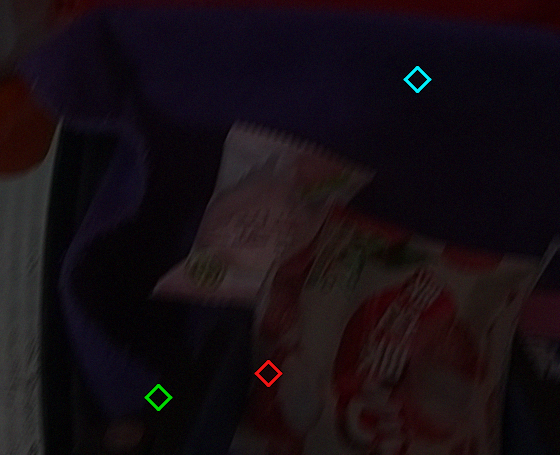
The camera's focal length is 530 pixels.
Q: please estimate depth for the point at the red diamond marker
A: 10.5 cm.
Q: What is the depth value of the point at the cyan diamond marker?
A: 20.3 cm.
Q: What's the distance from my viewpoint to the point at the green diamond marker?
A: 8.8 cm.
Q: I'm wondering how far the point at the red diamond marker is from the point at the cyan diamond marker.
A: 14.4 cm.
